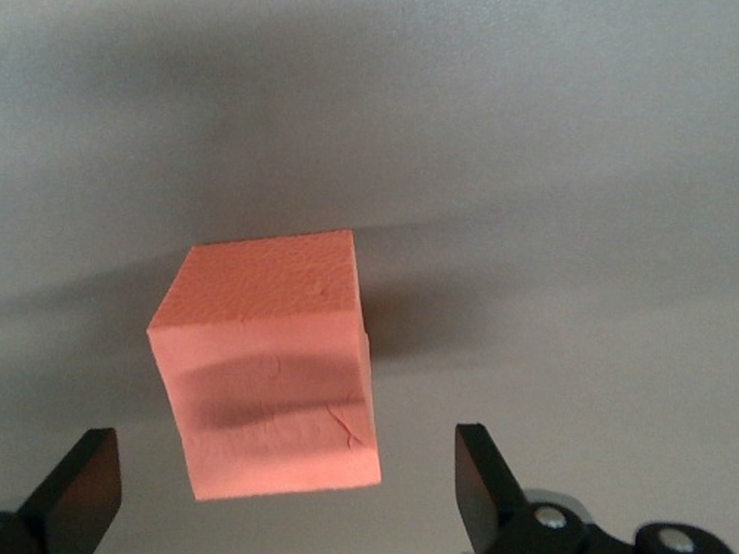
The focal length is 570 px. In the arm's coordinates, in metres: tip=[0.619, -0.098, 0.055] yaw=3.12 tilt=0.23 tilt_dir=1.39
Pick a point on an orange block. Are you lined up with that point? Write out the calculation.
Orange block: at (257, 337)
Going straight down, the gripper lands at: (290, 415)
Gap right in the image ≈ -0.009 m
Gap up in the image ≈ 0.027 m
Image right, in the arm's axes = (cos(yaw), sin(yaw)) = (cos(3.12), sin(3.12)) = (-1.000, 0.022)
Image up, in the arm's axes = (-sin(yaw), cos(yaw)) = (-0.022, -1.000)
Move = gap right × image right + gap up × image up = -0.009 × (-1.000, 0.022) + 0.027 × (-0.022, -1.000) = (0.008, -0.027) m
New position = tip + move = (0.619, -0.098) + (0.008, -0.027) = (0.627, -0.125) m
Length of the move = √(0.008² + (-0.027)²) = 0.028 m
Lined up (within 0.02 m)? 0.028 ≥ 0.02, so no
